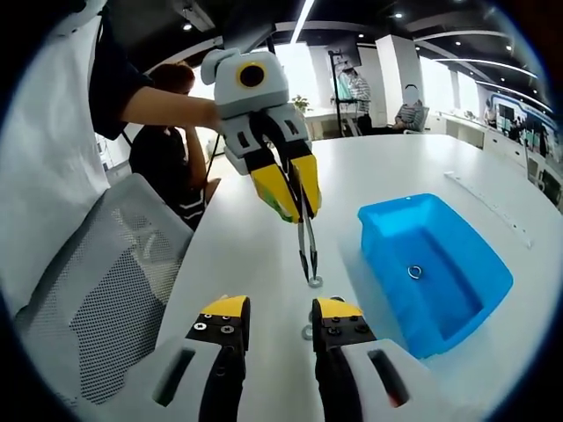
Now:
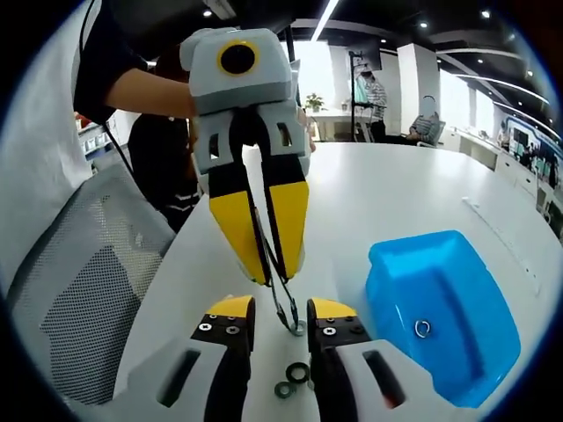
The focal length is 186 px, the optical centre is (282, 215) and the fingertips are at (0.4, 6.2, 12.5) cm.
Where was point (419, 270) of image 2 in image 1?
[406, 229]
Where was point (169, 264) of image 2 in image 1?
[192, 256]
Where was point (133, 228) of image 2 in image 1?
[155, 229]
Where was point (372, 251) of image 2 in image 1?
[361, 213]
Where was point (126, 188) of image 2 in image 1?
[146, 193]
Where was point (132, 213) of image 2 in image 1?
[154, 215]
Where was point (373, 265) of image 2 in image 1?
[364, 225]
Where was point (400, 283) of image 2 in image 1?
[391, 239]
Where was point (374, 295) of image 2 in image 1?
[369, 250]
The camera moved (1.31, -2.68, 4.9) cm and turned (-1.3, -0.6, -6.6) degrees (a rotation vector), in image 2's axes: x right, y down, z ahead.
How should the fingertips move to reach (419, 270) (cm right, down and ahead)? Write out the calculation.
In image 1: (406, 229)
Lens distortion: too large to triangulate
Depth by eye ≈ 15.4 cm
Right of the camera ≈ 14.6 cm
Down from the camera ≈ 5.9 cm
From the fingertips = (right, down, depth) - fingertips = (14.6, 5.9, 15.4) - (0.4, 6.2, 12.5) = (14.2, -0.3, 2.9) cm
Would the fingertips close on that exact spot? no
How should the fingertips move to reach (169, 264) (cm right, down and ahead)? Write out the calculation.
In image 1: (192, 256)
Lens distortion: too large to triangulate
Depth by eye ≈ 21.1 cm
Right of the camera ≈ -15.2 cm
Down from the camera ≈ 6.6 cm
From the fingertips = (right, down, depth) - fingertips = (-15.2, 6.6, 21.1) - (0.4, 6.2, 12.5) = (-15.6, 0.4, 8.6) cm
Would the fingertips close on that exact spot? no
